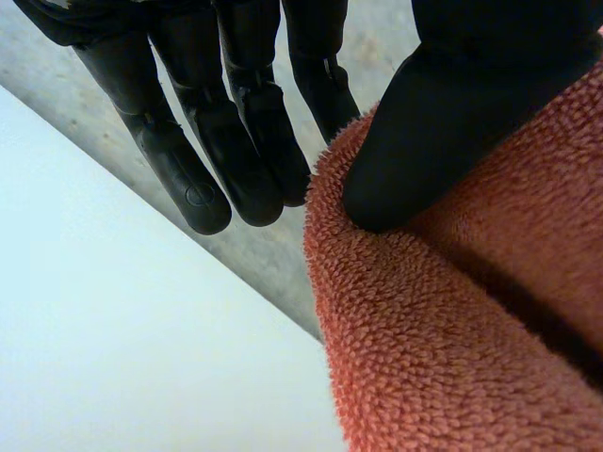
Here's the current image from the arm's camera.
Find the depth of point (x=126, y=247). A rough figure will do.
Answer: 433 mm.
For this image, is point (x=137, y=224) less than 200 mm away from the camera? Answer yes or no.
Answer: No.
Find the depth of point (x=91, y=122). A rough figure will do.
Answer: 468 mm.
What's the depth to point (x=284, y=222)? A rough figure will do.
Answer: 444 mm.
Give the depth of point (x=67, y=192) relative to the camera. A rough figure will do.
Answer: 436 mm.
Depth of point (x=124, y=169) from the viewer? A rough figure will do.
Answer: 469 mm.
